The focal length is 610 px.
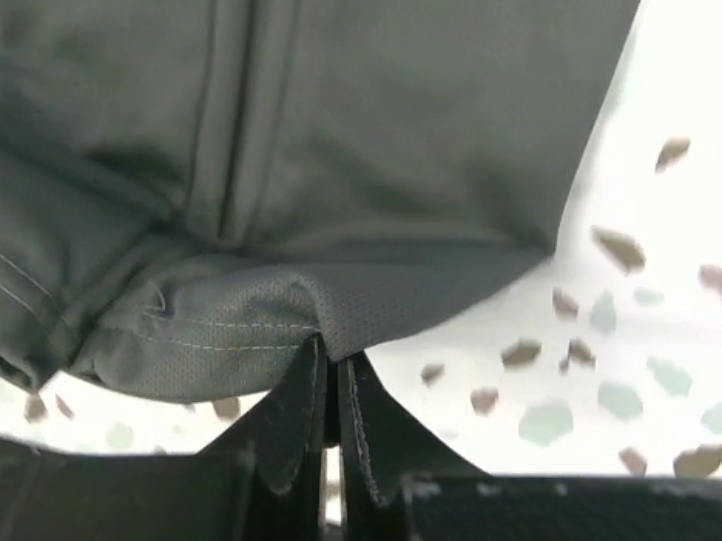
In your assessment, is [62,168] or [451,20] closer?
[451,20]

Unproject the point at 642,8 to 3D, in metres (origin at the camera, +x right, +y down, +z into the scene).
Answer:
(0.075, -0.070, 0.165)

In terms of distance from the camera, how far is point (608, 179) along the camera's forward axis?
0.182 m

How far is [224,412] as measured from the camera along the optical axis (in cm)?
25.5

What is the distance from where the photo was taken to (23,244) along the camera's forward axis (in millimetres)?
166

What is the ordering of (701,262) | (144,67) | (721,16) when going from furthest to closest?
(144,67) → (701,262) → (721,16)

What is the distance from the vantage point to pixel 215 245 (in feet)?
0.704

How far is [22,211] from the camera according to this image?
6.64 inches

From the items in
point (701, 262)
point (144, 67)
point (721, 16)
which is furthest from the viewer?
point (144, 67)

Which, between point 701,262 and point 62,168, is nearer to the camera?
point 701,262

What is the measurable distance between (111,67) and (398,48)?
0.101 meters

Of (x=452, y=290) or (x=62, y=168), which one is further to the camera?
(x=62, y=168)

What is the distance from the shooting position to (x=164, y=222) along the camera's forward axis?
0.212m

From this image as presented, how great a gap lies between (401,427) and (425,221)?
0.112 metres

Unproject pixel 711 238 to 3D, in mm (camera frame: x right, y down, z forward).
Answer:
(102, -9, 179)

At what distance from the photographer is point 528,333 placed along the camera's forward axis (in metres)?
0.205

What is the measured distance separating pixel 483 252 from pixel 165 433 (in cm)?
17.1

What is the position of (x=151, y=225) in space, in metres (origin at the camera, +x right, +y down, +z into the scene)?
(-0.071, -0.015, 0.204)

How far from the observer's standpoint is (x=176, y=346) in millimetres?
160

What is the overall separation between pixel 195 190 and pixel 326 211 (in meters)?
0.048

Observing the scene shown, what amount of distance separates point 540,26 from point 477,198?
0.051 m

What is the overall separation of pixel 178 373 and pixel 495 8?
0.135m

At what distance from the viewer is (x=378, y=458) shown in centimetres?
7.8
